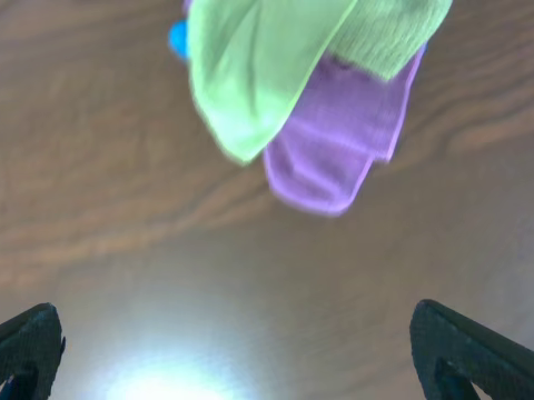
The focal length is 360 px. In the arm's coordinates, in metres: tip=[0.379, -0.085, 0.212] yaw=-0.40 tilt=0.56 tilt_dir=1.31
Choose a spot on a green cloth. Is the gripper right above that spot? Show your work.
Green cloth: at (260, 40)
Where the gripper would land: (253, 271)
Error right in the image ≈ 0.008 m
Error up in the image ≈ 0.175 m
Image right, in the arm's axes = (cos(yaw), sin(yaw)) = (cos(-0.40), sin(-0.40)) = (0.921, -0.389)
Image up, in the arm's axes = (-sin(yaw), cos(yaw)) = (0.389, 0.921)
Move = error right * image right + error up * image up = 0.008 * (0.921, -0.389) + 0.175 * (0.389, 0.921) = (0.075, 0.158) m
Goal = tip + move = (0.379, -0.085) + (0.075, 0.158) = (0.454, 0.073) m
Distance to move = sqrt(0.075^2 + 0.158^2) = 0.175 m
Lined up (within 0.02 m)? 0.175 >= 0.02, so no
